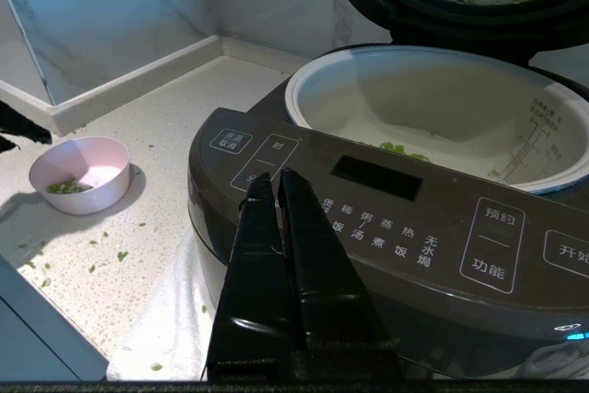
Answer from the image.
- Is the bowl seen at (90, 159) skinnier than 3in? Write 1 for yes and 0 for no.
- 0
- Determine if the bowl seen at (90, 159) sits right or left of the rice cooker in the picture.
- left
